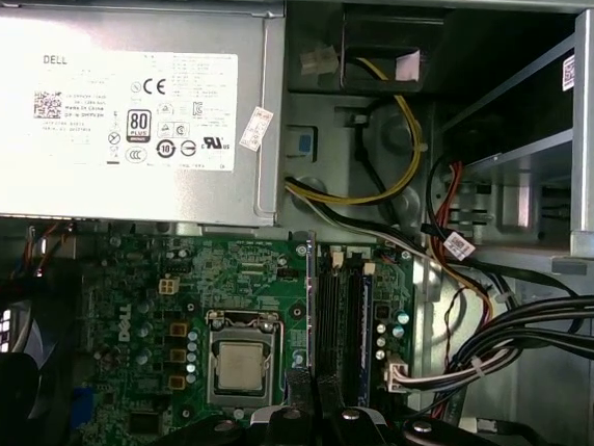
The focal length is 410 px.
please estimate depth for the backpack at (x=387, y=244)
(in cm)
I can't tell, because I don't see any backpack.
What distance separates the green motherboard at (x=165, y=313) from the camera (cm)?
The green motherboard at (x=165, y=313) sits about 28.7 cm away.
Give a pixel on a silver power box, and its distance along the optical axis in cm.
(x=113, y=105), 14.8 cm
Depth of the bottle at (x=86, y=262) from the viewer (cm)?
I can't answer that: there isn't a bottle in the photo.
